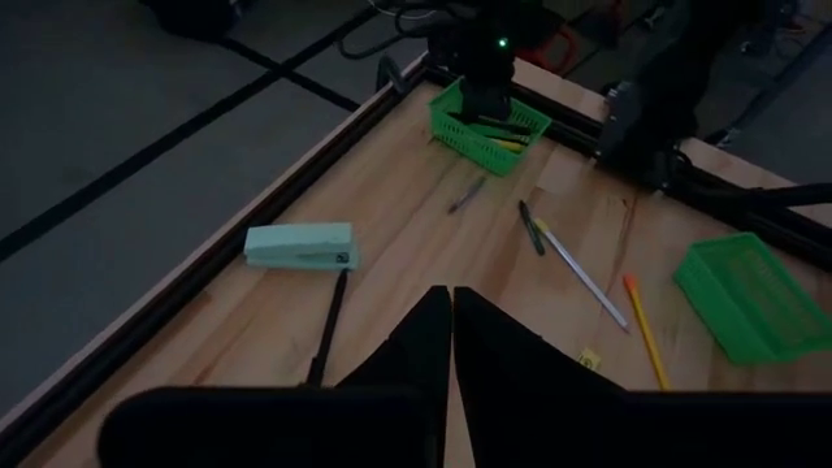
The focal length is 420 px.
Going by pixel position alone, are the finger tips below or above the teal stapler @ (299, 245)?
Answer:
Below
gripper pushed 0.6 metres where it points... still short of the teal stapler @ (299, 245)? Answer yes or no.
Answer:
No
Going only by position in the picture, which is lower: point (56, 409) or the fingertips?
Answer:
Point (56, 409)
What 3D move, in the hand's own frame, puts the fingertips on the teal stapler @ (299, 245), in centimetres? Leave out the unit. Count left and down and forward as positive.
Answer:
13.5, 10.0, 31.1
